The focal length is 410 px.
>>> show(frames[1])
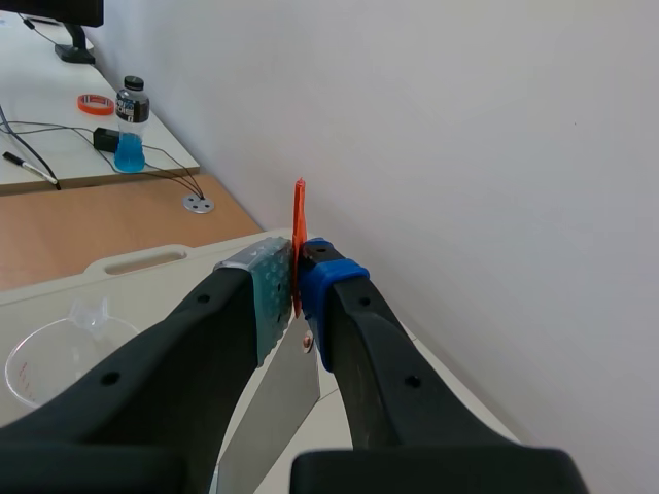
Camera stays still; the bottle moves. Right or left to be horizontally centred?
Right.
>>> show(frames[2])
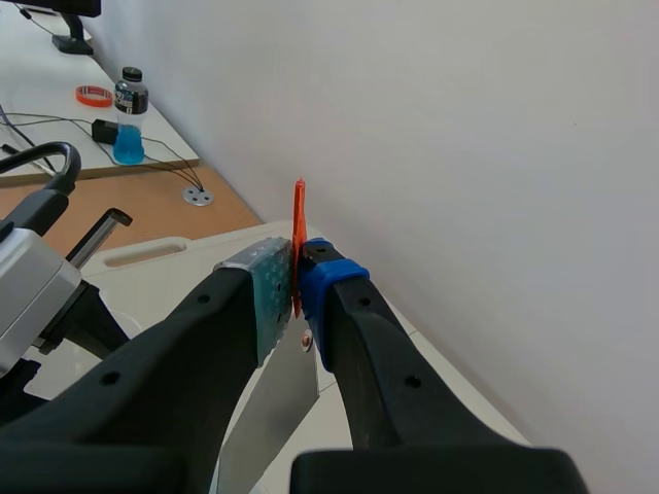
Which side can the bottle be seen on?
Left.
